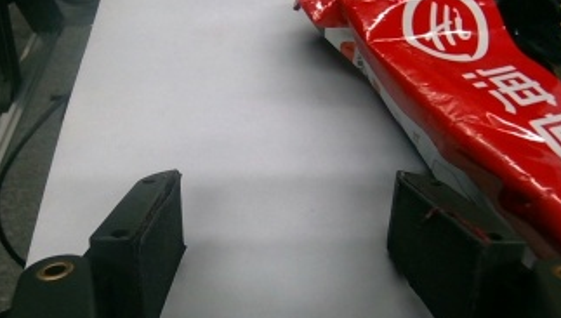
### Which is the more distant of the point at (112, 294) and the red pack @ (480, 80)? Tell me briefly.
the red pack @ (480, 80)

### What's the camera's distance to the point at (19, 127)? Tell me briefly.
95.5 cm or so.

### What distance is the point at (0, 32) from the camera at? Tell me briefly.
That's 99.8 cm.

